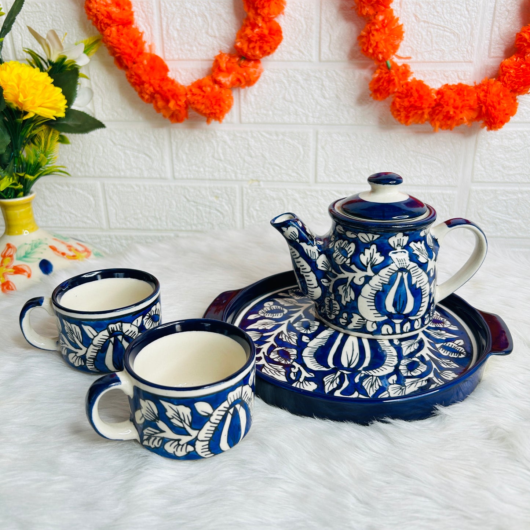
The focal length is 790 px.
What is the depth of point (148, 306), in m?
0.663
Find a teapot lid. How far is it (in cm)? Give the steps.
Position in the image: (383, 202)
Opposite edges: (339, 201), (426, 204)
Size in the image = sqrt((426 - 339)^2 + (204 - 201)^2) = 87 px
Actual size ≈ 7.2 cm
Distance from the camera = focal length * actual size / size in the image = 790 * 7.2 / 87 = 65.4 cm
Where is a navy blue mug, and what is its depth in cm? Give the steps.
Position in the image: (179, 404)
Opposite edges: (87, 414), (252, 383)
Size in the image = sqrt((252 - 87)^2 + (414 - 383)^2) = 168 px
Actual size ≈ 12.2 cm
Distance from the camera = focal length * actual size / size in the image = 790 * 12.2 / 168 = 57.4 cm
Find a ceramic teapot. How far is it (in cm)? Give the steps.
Position in the image: (376, 261)
Opposite edges: (293, 261), (482, 259)
Size in the image = sqrt((482 - 293)^2 + (261 - 259)^2) = 189 px
Actual size ≈ 15.8 cm
Distance from the camera = focal length * actual size / size in the image = 790 * 15.8 / 189 = 66.0 cm
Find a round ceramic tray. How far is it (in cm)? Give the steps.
Position in the image: (359, 362)
Opposite edges: (204, 315), (505, 354)
Size in the image = sqrt((505 - 204)^2 + (354 - 315)^2) = 304 px
Actual size ≈ 25.3 cm
Distance from the camera = focal length * actual size / size in the image = 790 * 25.3 / 304 = 65.7 cm
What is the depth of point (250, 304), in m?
0.764
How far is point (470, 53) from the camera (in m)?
0.907
